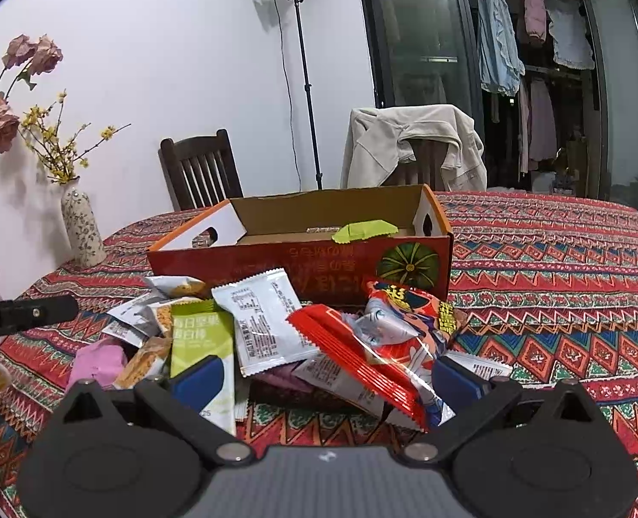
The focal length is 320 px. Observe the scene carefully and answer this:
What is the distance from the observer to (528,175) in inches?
113.35

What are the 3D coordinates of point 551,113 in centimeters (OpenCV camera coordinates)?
(240.0, -159.2, 243.1)

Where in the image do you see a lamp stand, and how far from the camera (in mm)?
[308, 96], 1752 mm

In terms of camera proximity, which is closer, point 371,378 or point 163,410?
point 163,410

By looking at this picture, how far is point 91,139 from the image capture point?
65.6 cm

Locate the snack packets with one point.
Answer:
[285, 330]

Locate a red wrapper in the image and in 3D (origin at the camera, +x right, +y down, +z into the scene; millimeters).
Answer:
(358, 360), at (21, 52, 160)

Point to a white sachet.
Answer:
(264, 321)

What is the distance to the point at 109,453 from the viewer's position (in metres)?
0.044

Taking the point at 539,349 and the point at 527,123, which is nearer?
the point at 539,349

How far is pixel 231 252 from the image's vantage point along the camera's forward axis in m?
0.305

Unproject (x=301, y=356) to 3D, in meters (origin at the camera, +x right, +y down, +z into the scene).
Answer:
(-0.012, 0.065, 0.205)

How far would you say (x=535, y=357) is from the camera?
0.200 m

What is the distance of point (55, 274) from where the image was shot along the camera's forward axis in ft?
1.745

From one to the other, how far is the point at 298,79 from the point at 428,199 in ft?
5.506

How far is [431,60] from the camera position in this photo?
1.726 m

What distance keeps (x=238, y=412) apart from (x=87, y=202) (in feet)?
1.967

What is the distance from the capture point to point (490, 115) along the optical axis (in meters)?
2.584

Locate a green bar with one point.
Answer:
(202, 338)

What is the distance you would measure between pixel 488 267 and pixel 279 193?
4.931 ft

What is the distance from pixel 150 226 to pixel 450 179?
1.053 metres

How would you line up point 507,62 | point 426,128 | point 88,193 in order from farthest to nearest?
point 507,62, point 426,128, point 88,193
